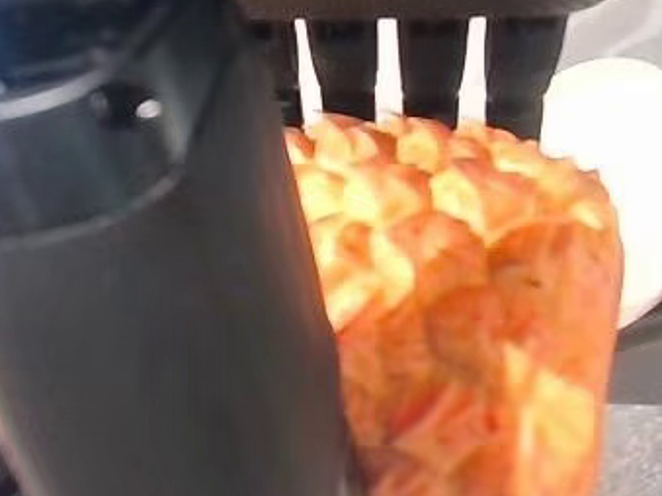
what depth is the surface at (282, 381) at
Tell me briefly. Approximately 67 millimeters.
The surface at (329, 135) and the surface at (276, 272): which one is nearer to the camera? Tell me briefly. Looks like the surface at (276, 272).
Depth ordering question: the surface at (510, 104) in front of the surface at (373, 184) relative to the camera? no
